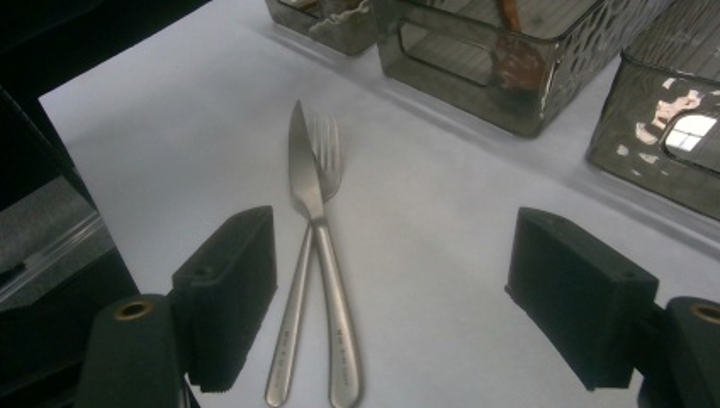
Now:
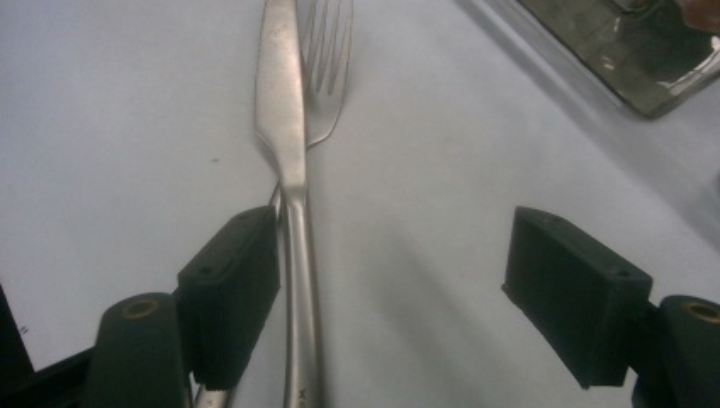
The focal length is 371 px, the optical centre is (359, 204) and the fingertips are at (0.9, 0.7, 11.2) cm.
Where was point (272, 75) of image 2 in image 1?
[297, 163]
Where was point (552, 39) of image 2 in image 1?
[461, 111]
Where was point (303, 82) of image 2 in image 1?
[315, 164]
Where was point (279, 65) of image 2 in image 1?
[300, 158]
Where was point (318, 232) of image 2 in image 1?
[337, 245]
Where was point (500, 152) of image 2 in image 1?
[442, 177]
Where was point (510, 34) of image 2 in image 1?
[436, 115]
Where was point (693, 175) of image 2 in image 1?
[568, 162]
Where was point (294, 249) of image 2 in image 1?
[323, 254]
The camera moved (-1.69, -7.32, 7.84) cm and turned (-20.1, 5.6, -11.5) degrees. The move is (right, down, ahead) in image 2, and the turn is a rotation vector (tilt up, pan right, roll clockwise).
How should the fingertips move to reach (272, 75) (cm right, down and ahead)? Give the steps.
Match in image 1: (297, 163)
Lens distortion: small
With the camera's turn undone = (297, 163) rotated by (20.1, -5.6, 11.5) degrees = (274, 0)
Disparity in y = 0 − 75 = -75 px
Pixels from centre = 0 − 204 = -204 px
Depth = (focal length × move down − pixels from centre × move ahead) ÷ disparity = (371 × (-7.32) − (-204) × 7.84) ÷ (-75) = (-2715.72 − (-1599.36)) ÷ (-75) = -1116.36 ÷ (-75) = 14.9 cm
Right of the camera = (x − centre x) × depth ÷ focal length = (272 − 359) × 14.9 ÷ 371 = -3.5 cm
Down from the camera = (y − centre y) × depth ÷ focal length = (75 − 204) × 14.9 ÷ 371 = -5.2 cm
From the fingertips = (right, down, depth) − fingertips = (-3.5, -5.2, 14.9) − (0.9, 0.7, 11.2) = (-4.4, -5.9, 3.7) cm
Would closing now pinch that exact spot? no
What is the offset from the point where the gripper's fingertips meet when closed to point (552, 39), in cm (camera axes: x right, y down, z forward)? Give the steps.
Match in image 1: (461, 111)
Lens distortion: small
With the camera's turn undone = (461, 111) rotated by (20.1, -5.6, 11.5) degrees = (468, -18)
Disparity in x = 468 − 552 = -84 px
Pixels from centre = 468 − 359 = 109 px
Depth = (focal length × move right − pixels from centre × move ahead) ÷ disparity = (371 × (-1.69) − 109 × 7.84) ÷ (-84) = (-626.99 − 854.56) ÷ (-84) = -1481.55 ÷ (-84) = 17.6 cm
Right of the camera ≈ 9.3 cm
Down from the camera ≈ -7.9 cm
From the fingertips = (right, down, depth) − fingertips = (9.3, -7.9, 17.6) − (0.9, 0.7, 11.2) = (8.4, -8.6, 6.4) cm
Would closing now pinch that exact spot? no
